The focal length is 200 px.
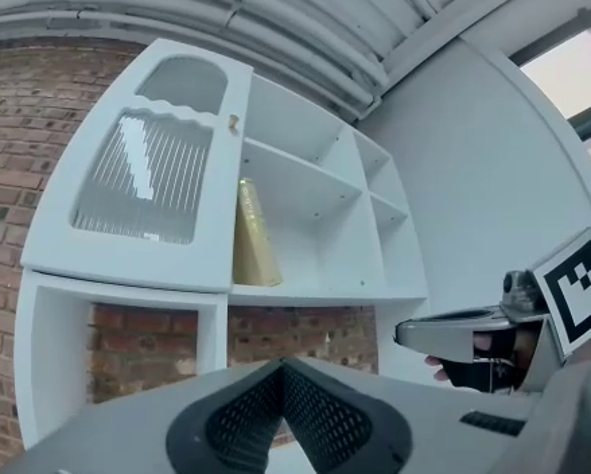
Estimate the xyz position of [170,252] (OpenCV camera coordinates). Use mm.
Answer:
(-170, 19, 248)

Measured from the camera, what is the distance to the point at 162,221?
0.849 ft

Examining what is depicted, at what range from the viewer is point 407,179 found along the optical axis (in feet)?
3.692

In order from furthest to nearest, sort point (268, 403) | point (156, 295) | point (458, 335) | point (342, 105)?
point (342, 105)
point (156, 295)
point (458, 335)
point (268, 403)

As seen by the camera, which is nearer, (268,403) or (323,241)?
(268,403)

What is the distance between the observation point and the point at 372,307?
93.2 centimetres

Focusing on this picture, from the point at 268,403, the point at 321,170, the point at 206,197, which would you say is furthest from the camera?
the point at 321,170

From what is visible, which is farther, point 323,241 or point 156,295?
point 323,241

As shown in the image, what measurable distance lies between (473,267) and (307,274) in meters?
0.780

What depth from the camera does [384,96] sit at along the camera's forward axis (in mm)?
1338

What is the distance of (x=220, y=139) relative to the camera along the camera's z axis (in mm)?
358

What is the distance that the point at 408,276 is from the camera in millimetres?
707

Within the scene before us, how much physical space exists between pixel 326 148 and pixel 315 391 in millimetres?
860

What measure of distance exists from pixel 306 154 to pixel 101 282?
2.710ft

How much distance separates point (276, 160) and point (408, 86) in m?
1.396

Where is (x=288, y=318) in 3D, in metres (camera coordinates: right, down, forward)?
(-0.022, 0.283, 0.668)

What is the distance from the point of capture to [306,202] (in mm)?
656

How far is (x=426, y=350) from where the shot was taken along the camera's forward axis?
0.444ft

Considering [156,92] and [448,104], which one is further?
[448,104]

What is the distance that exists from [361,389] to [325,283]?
62.3 cm

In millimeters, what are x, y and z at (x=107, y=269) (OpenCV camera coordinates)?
(-235, 37, 194)

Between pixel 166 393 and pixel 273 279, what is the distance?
303mm

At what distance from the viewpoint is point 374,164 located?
902 millimetres
